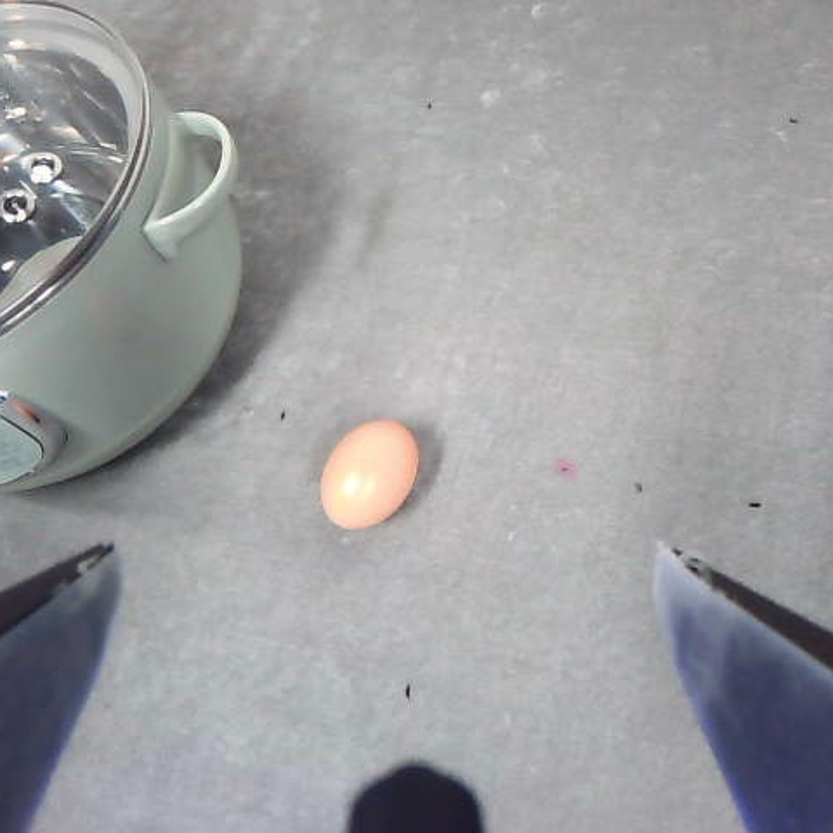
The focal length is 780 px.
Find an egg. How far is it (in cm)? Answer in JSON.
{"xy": [368, 472], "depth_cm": 37.6}
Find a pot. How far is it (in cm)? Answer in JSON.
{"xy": [45, 347], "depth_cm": 34.4}
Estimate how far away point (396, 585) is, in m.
0.39
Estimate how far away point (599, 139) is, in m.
0.48
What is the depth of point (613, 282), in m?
0.44
